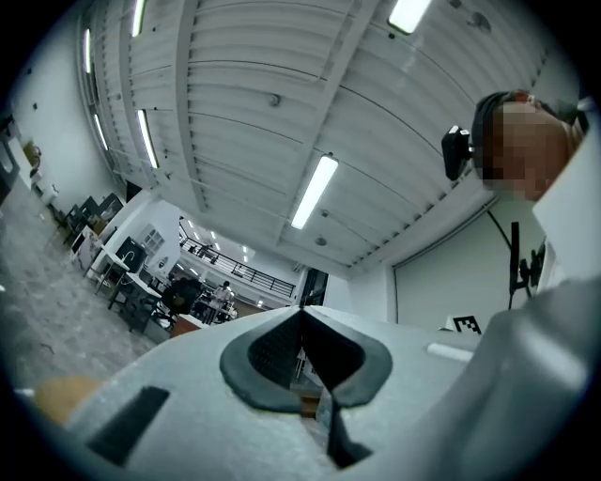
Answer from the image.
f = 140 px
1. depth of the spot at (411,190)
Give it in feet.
4.9
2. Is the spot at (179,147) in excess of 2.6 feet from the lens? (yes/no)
Yes.
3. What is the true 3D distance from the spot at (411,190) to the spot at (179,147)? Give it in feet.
11.2
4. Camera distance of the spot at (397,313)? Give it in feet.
6.0
